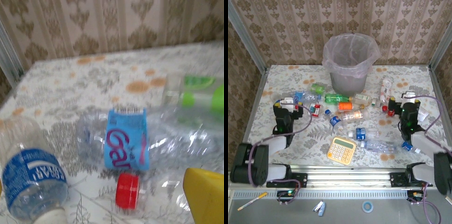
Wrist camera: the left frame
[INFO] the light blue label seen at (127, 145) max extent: 7.0 centimeters.
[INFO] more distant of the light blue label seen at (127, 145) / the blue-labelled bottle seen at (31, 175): The light blue label.
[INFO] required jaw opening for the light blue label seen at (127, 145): 4.6 centimeters.
